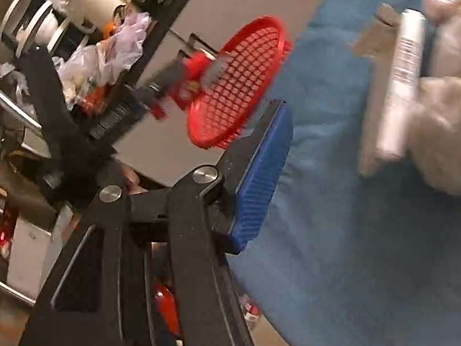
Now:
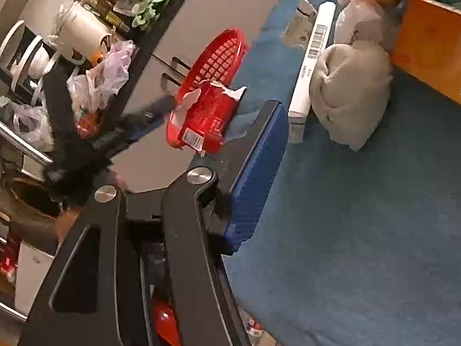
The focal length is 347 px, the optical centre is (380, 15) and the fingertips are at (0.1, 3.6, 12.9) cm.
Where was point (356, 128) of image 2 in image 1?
out of view
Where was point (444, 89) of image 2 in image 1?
out of view
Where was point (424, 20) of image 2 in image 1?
out of view
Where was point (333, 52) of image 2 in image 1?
[452, 90]
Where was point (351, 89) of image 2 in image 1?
out of view
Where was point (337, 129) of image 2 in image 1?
[445, 179]
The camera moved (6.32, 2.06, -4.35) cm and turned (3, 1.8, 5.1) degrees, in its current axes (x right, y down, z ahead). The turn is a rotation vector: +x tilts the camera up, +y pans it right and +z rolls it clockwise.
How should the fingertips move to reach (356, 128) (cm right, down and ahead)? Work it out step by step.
Same point in image 1: out of view, so can't triangulate
Estimated depth: about 21.1 cm
Right of the camera: about -1.5 cm
Down from the camera: about 7.1 cm
From the fingertips = (right, down, depth) - fingertips = (-1.5, 7.1, 21.1) - (0.1, 3.6, 12.9) = (-1.6, 3.5, 8.2) cm
Between the fingers? no
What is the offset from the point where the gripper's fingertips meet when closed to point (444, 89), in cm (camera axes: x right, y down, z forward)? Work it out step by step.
Same point in image 1: out of view, so can't triangulate
Estimated depth: about 18.9 cm
Right of the camera = (x - centre x) * depth / focal length = (444 - 380) * 18.9 / 347 = 3.5 cm
Down from the camera = (y - centre y) * depth / focal length = (89 - 15) * 18.9 / 347 = 4.0 cm
From the fingertips = (right, down, depth) - fingertips = (3.5, 4.0, 18.9) - (0.1, 3.6, 12.9) = (3.4, 0.4, 6.0) cm
Between the fingers? no
